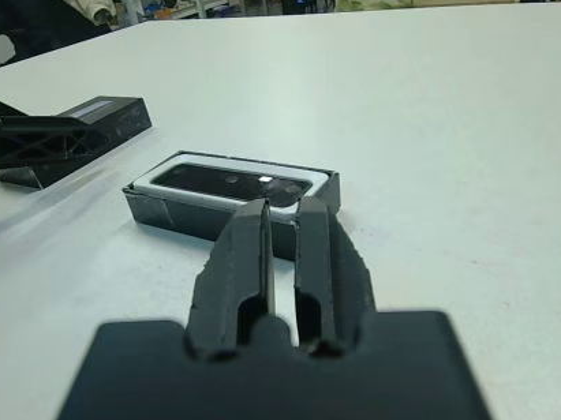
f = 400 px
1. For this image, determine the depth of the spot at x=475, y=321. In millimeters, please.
144mm
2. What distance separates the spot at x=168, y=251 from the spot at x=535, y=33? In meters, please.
0.455m
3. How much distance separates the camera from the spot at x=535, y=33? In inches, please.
17.2in
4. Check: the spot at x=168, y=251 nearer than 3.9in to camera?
nope
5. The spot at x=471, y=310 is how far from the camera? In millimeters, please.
148mm
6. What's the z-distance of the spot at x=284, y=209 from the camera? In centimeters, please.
17.7cm
